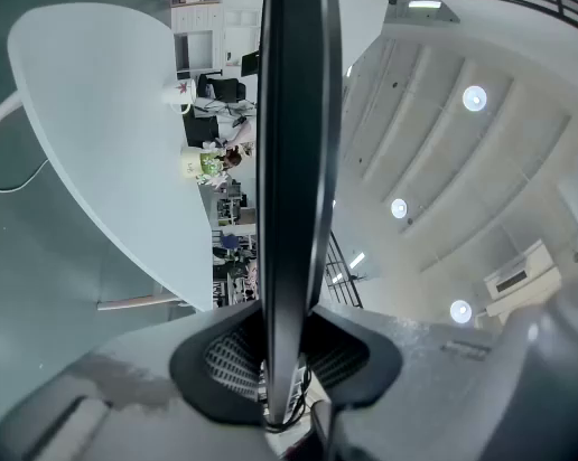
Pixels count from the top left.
I want to know how far the spot at pixel (x=238, y=116) is from the camera. (Unit: feet) Tell me briefly.

Maybe 4.7 ft.

How far into the scene is the spot at pixel (x=378, y=120), counting from the camera? (Unit: feet) Tell me briefly.

Maybe 15.4 ft.

camera to the spot at pixel (x=205, y=300) distance pls
(Unit: feet) Tell me briefly.

That's 2.5 ft.

How far apart, point to point, are the spot at pixel (x=369, y=147) and the spot at pixel (x=174, y=178)? (Unit: feet) Tell me briefly.

21.5 ft or so.

